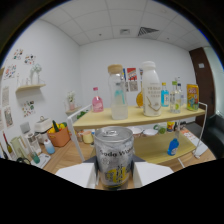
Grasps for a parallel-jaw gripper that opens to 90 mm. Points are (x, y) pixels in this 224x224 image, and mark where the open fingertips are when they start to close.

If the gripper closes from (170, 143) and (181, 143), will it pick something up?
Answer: No

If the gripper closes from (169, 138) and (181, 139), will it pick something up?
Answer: Yes

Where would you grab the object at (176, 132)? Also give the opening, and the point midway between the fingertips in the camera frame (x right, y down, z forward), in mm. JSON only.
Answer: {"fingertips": [[170, 138], [181, 140]], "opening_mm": 45, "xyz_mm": [225, 95, 236]}

